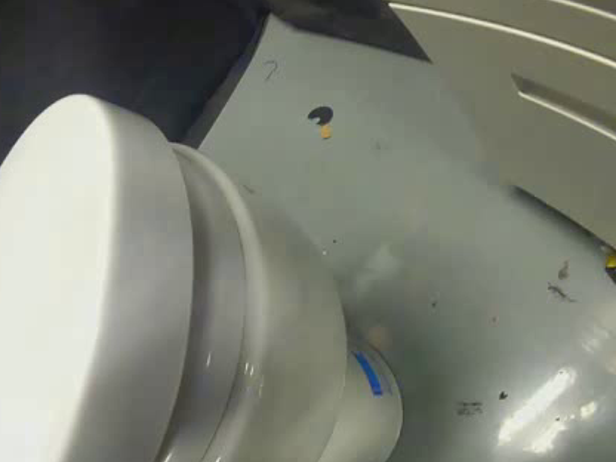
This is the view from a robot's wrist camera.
**Distance, the grey floor at (476,255) to the spot at pixel (283,89) (inches)?**
Approximately 22.7 inches

**how far away is the grey floor at (476,255) from the camera in this shot
Measure in inches.**
Approximately 22.5 inches

**I want to know how far the spot at pixel (551,323) is from the camera. Measure in inches.**
Approximately 19.1 inches

**If I'm looking through this camera, how far away is the spot at pixel (415,330) (inches)?**
Approximately 22.1 inches

**what is distance of the spot at pixel (304,196) to the camera
Measure in inches.**
Approximately 30.9 inches

**What depth would a depth sensor at the camera report for the spot at pixel (341,104) (inches)?**
Approximately 33.1 inches

**How far is the spot at pixel (341,104) located from the spot at pixel (304,196) (inches)?**
Approximately 8.3 inches

